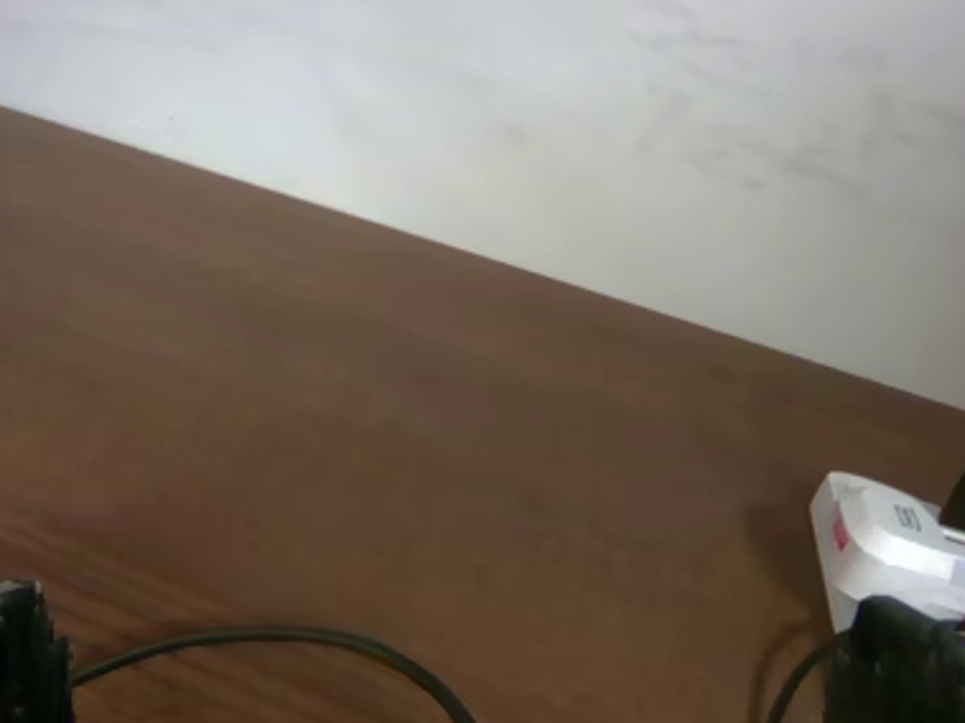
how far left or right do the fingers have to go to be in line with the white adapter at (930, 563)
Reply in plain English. It's 19.2 cm right.
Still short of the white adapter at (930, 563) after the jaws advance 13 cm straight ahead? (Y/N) Y
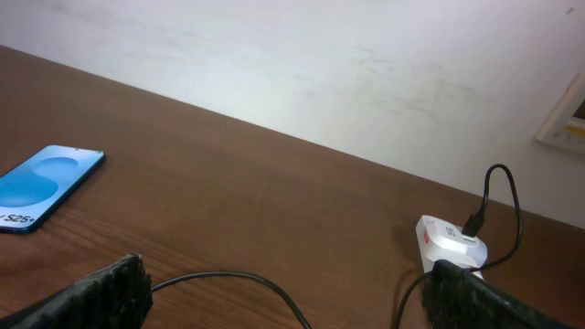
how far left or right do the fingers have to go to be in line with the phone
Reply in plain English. It's 28.4 cm left.
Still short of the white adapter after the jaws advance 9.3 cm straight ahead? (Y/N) Y
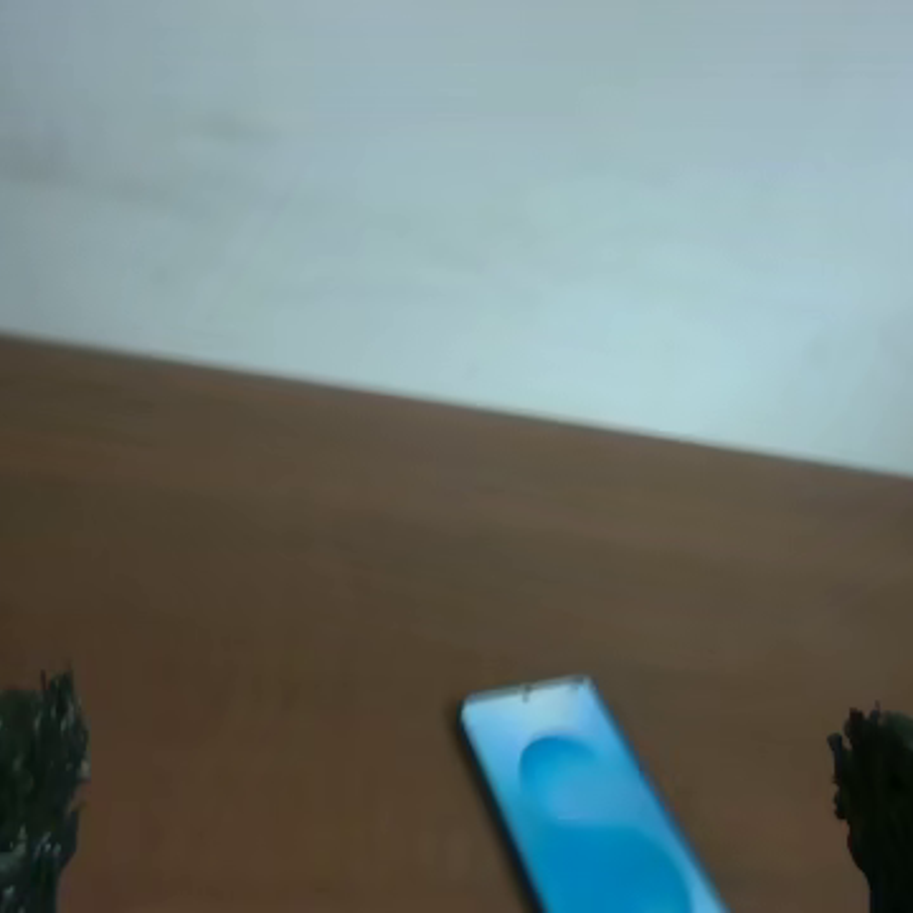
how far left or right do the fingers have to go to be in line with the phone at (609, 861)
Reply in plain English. It's 5.5 cm right.
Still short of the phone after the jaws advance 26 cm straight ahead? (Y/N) N
